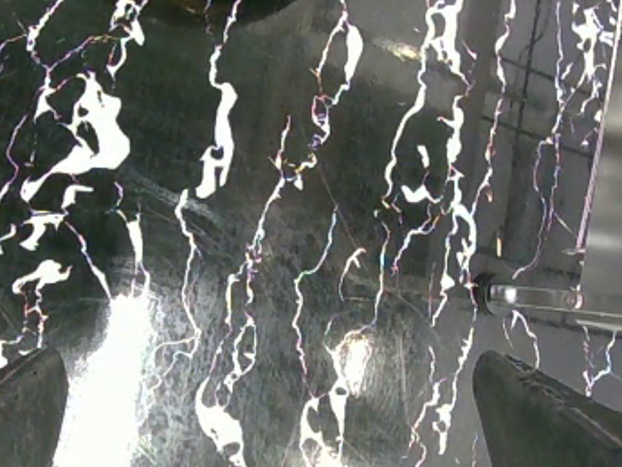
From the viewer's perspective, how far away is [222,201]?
31.8 cm

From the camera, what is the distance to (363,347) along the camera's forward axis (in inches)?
13.83

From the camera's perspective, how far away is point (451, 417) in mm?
377

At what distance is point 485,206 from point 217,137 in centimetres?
15.6

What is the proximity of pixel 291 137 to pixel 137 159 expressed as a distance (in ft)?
0.242

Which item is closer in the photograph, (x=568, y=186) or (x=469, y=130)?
(x=469, y=130)

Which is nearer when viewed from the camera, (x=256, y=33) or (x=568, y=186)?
(x=256, y=33)

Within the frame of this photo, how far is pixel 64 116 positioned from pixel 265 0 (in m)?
0.108

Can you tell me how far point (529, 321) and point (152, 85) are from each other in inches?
9.59

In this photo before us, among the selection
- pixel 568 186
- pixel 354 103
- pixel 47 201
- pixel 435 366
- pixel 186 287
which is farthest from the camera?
pixel 568 186

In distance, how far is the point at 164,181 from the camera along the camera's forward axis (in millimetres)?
306

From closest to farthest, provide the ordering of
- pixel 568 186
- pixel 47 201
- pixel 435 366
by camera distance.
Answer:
pixel 47 201, pixel 435 366, pixel 568 186

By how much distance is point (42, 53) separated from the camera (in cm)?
28.3

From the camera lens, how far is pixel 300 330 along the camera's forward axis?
1.100 feet

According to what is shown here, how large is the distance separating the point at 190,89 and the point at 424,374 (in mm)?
187

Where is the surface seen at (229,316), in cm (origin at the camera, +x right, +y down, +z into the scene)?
(-3.7, 3.8, 31.9)

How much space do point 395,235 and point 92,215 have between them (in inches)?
5.94

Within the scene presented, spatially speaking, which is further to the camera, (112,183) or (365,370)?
(365,370)

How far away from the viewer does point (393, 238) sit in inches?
14.16

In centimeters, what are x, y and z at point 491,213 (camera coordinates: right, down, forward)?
(9.8, -1.0, 38.9)

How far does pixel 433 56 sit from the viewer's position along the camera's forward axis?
371 mm

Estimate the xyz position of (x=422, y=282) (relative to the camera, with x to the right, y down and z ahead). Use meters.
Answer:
(0.058, 0.026, 0.368)

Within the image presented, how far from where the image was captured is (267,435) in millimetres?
328
